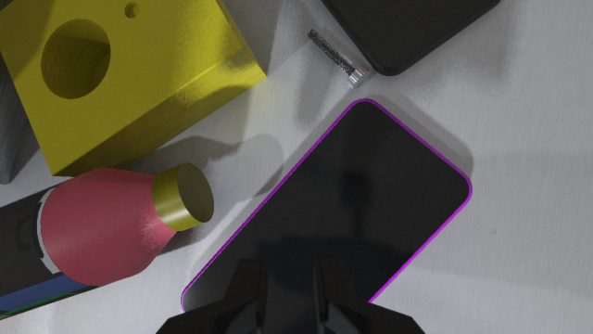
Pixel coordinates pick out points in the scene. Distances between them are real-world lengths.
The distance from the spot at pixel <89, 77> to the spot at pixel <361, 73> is 16 centimeters.
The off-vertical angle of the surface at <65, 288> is 34°.
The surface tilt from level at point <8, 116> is 90°.
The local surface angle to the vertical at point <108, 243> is 51°.
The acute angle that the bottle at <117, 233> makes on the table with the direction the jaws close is 19°.
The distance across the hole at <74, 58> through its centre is 4 centimeters.
